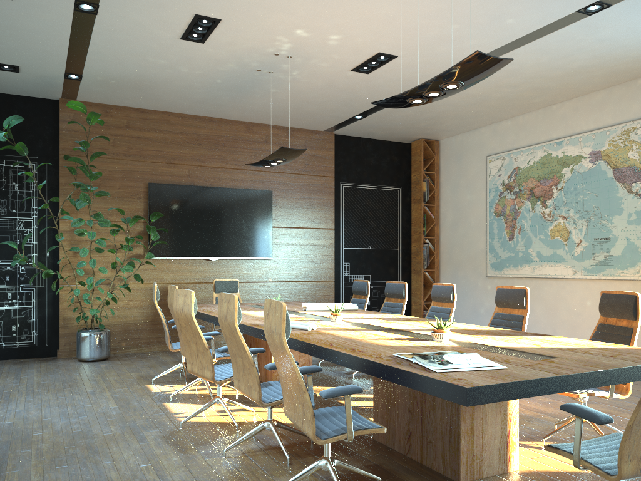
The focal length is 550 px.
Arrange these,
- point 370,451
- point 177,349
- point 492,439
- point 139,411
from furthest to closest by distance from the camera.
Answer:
point 177,349 → point 139,411 → point 370,451 → point 492,439

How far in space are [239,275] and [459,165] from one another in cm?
445

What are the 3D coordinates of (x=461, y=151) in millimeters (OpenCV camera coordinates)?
(2554, -2076, 10078)

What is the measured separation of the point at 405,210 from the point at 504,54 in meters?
4.71

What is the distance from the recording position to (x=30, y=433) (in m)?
4.35

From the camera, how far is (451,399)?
7.96ft

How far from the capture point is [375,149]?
10.5m

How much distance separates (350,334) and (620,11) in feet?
13.3

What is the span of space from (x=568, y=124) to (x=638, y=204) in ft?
5.40

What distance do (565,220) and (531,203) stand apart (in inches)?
27.1

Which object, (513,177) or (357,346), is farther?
(513,177)

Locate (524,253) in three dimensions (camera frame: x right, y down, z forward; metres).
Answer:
(3.21, -0.20, 8.75)

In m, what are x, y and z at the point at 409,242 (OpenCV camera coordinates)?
(1.75, -0.47, 10.85)

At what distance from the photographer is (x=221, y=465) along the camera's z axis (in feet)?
12.0

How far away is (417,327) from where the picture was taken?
4655 mm

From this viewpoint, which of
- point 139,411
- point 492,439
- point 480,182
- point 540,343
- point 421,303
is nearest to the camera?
point 492,439

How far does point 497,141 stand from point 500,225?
1.41m

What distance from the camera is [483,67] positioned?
3.50 metres

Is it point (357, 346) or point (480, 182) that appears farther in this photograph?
point (480, 182)

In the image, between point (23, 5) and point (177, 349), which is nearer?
point (23, 5)

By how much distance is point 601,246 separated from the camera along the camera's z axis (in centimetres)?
754

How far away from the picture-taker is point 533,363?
2921mm

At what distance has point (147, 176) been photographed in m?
8.49
